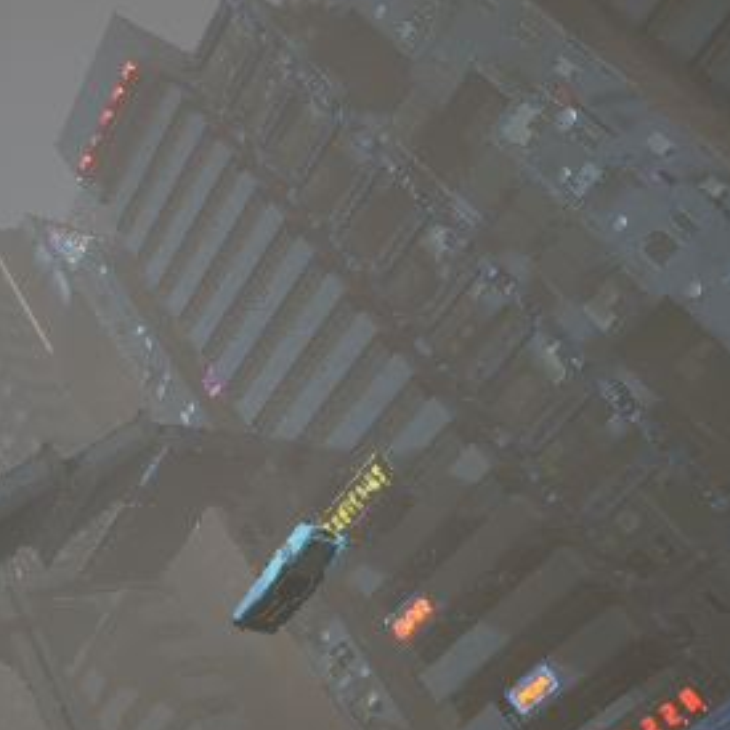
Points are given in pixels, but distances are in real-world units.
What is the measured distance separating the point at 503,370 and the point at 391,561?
10.1 meters

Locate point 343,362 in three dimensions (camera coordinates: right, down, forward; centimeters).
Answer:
(-115, 14, 4247)

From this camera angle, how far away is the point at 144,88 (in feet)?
181

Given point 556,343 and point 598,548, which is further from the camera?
point 556,343

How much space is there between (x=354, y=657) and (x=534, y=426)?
48.8ft

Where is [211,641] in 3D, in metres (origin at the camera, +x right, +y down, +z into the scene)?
(-10.46, 18.69, 54.57)

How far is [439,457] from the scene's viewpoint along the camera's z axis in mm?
38698

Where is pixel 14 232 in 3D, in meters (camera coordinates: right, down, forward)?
(-30.57, -11.05, 75.34)

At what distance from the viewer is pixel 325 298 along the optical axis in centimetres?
4381

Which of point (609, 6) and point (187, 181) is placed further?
point (187, 181)

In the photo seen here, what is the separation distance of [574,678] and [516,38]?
28.5 m

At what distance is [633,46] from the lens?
46739 millimetres

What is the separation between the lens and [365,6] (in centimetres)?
4904

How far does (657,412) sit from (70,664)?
43.4 metres

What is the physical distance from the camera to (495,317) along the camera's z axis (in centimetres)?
4143

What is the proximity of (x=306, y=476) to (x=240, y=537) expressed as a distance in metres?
7.45

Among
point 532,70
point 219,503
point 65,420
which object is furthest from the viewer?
point 65,420

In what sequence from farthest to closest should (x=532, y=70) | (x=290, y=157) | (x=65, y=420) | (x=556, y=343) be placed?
(x=65, y=420) → (x=290, y=157) → (x=532, y=70) → (x=556, y=343)

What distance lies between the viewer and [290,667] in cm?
5739

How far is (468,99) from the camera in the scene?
45549 mm

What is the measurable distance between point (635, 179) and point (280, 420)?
1965 cm

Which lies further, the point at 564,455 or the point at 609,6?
the point at 609,6

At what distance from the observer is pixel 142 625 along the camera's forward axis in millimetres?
52473
